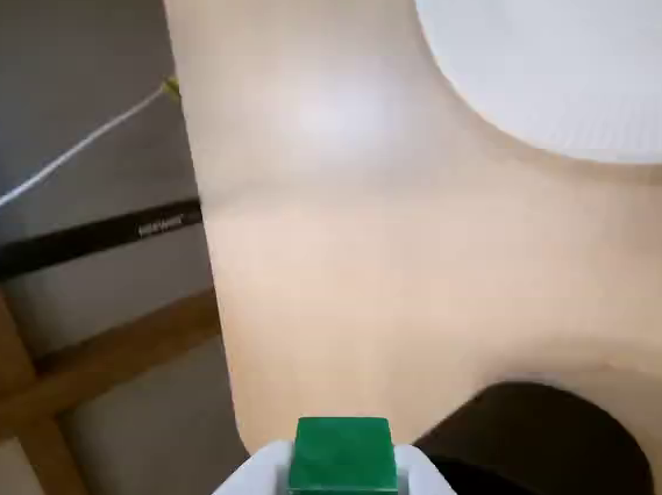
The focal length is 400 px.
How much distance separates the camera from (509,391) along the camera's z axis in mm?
232

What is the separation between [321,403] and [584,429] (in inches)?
8.30

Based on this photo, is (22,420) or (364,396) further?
(22,420)

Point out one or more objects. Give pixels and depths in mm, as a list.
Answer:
- table (329, 114): 263 mm

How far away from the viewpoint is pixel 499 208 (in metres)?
0.22

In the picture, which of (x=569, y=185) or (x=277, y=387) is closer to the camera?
(x=569, y=185)

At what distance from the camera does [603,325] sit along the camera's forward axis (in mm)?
205

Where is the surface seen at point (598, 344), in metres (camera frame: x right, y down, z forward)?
(0.129, 0.048, 0.209)

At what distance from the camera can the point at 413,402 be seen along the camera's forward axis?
29.0 centimetres

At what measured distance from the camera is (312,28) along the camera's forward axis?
0.832 feet

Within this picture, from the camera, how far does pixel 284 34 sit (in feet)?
0.88

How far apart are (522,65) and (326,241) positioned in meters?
0.15

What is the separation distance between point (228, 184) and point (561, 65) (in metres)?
0.25

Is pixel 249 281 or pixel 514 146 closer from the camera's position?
pixel 514 146

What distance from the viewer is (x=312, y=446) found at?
8.6 cm

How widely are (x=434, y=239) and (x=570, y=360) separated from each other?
0.09 metres

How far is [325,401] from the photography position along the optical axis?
35.4 cm

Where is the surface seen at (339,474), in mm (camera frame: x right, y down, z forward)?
(2, 47, 79)
